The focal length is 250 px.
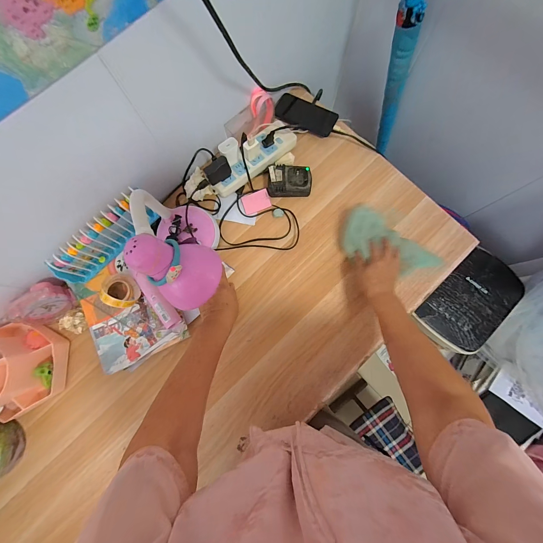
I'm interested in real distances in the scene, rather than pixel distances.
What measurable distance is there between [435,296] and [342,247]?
1.118ft

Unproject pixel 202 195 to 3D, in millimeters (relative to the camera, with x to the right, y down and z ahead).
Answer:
(-166, -183, 610)

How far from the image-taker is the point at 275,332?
57.0cm

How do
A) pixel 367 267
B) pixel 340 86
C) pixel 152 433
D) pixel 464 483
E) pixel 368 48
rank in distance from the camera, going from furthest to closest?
pixel 340 86, pixel 368 48, pixel 367 267, pixel 152 433, pixel 464 483

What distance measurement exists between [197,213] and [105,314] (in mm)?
298

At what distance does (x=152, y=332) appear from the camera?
54.4 cm

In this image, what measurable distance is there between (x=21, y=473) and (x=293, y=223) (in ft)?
2.58

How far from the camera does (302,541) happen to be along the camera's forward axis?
212 mm

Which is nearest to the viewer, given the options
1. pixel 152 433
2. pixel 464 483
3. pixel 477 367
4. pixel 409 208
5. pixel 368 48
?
pixel 464 483

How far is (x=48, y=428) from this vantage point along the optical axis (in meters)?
0.54

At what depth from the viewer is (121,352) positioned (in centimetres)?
53.1

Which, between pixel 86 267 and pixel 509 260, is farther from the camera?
pixel 509 260

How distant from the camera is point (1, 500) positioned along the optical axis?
52.0 cm

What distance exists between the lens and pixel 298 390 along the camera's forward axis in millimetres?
547

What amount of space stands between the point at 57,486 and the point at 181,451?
0.46 metres

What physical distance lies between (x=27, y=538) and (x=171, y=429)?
548 millimetres

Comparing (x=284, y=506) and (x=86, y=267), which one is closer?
(x=284, y=506)

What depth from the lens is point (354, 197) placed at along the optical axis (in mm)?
616

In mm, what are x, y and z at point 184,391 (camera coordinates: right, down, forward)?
(-120, 165, 349)

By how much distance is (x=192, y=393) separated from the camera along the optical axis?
1.173 feet

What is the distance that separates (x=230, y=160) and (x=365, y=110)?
530 millimetres

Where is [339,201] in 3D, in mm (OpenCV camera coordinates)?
(166, -170, 616)
